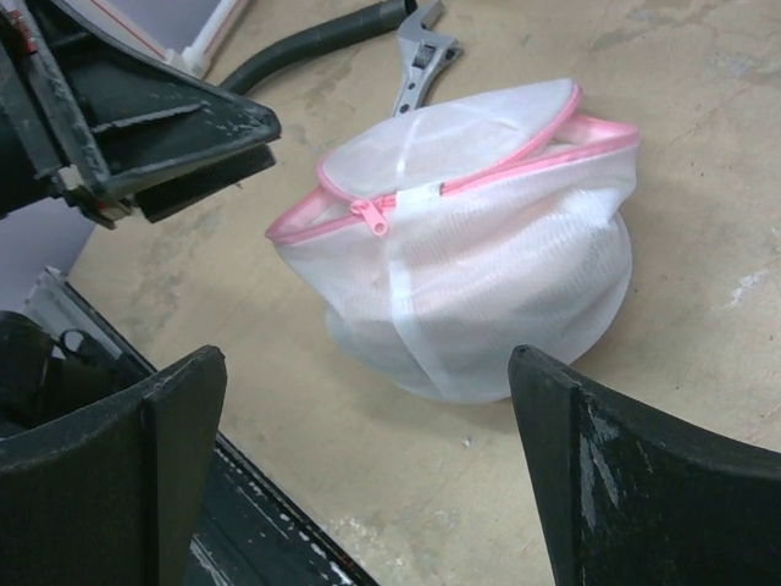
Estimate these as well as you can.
Is it a move to the right to line the TCP up with the laundry bag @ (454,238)? Reply YES or NO. YES
Quick check: fingertips to the laundry bag, along the approach axis, how far in inches? approximately 3.8 in
